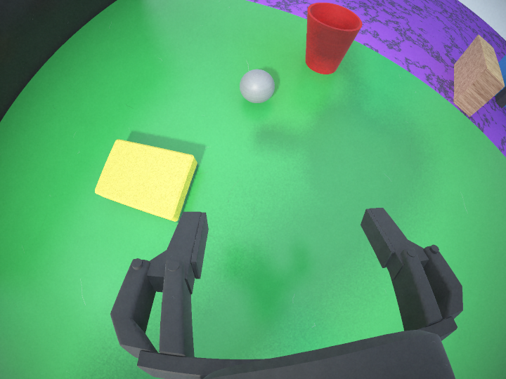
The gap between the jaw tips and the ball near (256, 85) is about 0.170 m.
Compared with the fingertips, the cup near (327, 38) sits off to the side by 0.070 m to the right.
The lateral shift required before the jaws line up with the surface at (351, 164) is 0.093 m to the right.
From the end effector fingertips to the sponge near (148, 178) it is 0.157 m.
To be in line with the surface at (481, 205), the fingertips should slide 0.316 m to the right.
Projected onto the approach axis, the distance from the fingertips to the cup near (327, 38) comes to 0.183 m.
